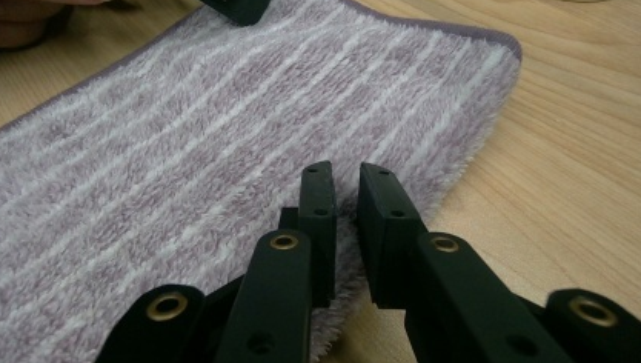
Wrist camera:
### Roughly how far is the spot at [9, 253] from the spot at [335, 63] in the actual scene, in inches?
5.3in

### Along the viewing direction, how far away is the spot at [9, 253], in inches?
3.9in

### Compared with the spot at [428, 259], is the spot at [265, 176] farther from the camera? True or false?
true

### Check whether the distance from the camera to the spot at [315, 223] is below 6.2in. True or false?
true

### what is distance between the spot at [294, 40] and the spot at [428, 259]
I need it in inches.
5.2in

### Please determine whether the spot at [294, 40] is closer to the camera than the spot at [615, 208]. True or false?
false

